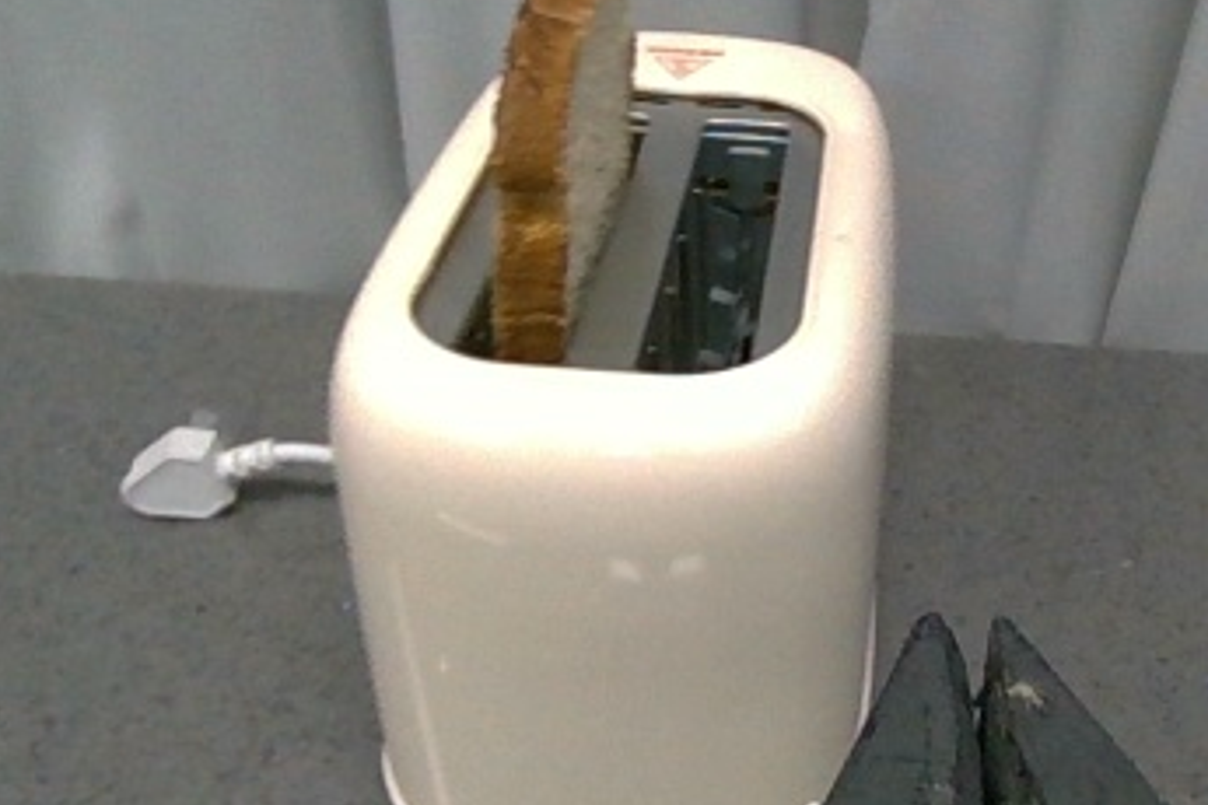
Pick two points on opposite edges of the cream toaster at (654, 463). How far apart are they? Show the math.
True size ~ 12.3 cm
Opposite edges: (335, 446), (881, 476)
Apparent size = sqrt((881 - 335)**2 + (476 - 446)**2) = 547 px
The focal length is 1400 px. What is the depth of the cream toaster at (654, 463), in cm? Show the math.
Distance = focal length * true size / apparent size = 1400 * 12.3 / 547 = 31.5 cm
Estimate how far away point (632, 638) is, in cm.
31.7
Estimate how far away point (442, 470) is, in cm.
29.7
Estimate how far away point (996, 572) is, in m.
0.501
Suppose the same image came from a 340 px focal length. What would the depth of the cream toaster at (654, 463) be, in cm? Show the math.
Distance = focal length * true size / apparent size = 340 * 12.3 / 547 = 7.6 cm
